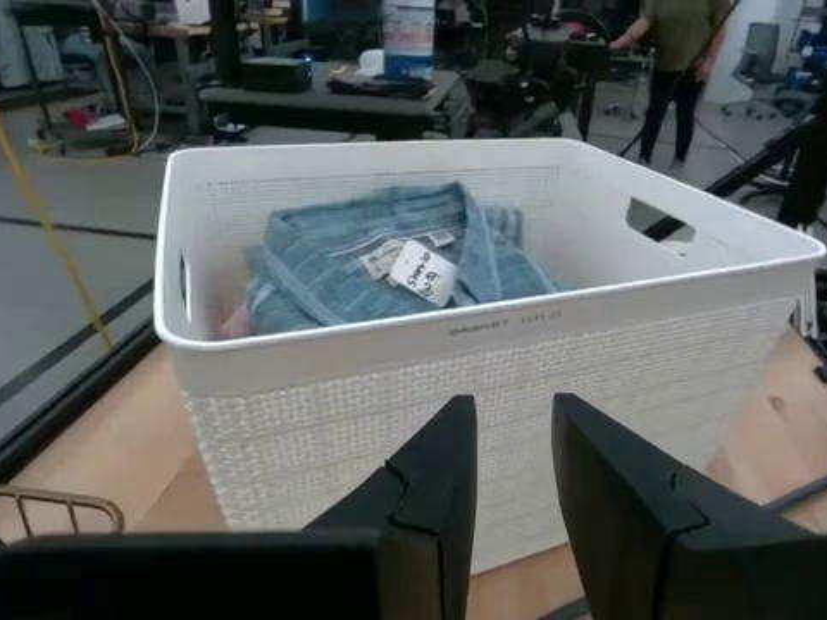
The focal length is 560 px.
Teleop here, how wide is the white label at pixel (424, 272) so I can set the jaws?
It's about 3 cm across.
